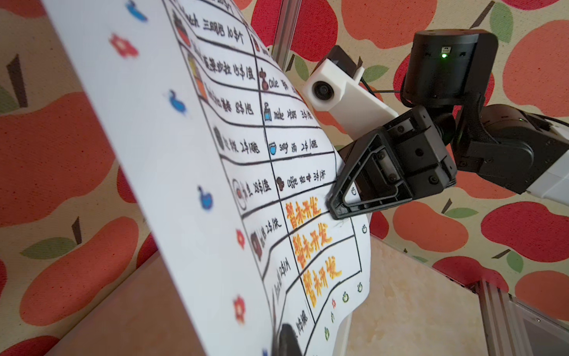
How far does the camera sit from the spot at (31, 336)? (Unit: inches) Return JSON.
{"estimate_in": 13.8}
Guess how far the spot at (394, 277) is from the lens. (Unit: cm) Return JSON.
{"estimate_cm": 65.0}
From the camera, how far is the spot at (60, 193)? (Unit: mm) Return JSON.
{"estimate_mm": 316}
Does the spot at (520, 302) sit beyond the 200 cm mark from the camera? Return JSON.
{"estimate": false}
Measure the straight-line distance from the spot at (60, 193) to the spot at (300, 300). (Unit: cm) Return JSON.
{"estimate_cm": 34.4}
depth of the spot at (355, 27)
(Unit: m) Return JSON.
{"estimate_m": 0.596}
